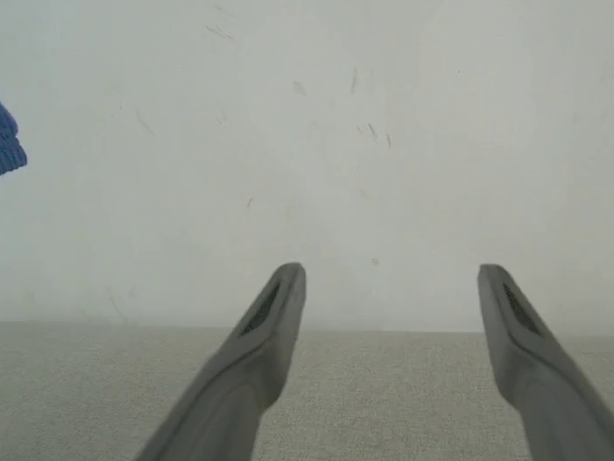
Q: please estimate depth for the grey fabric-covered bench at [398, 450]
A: I'd say 0.279 m.
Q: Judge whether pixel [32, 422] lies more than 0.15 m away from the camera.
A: yes
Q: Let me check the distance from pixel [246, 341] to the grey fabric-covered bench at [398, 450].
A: Approximately 0.242 m.
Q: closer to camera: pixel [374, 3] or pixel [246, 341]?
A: Pixel [246, 341] is closer.
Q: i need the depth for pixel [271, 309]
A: Looks like 0.096 m.
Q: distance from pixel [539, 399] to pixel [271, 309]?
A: About 0.057 m.
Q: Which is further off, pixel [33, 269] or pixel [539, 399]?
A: I think pixel [33, 269].
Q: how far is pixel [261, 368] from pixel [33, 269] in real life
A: Somewhere around 0.740 m.
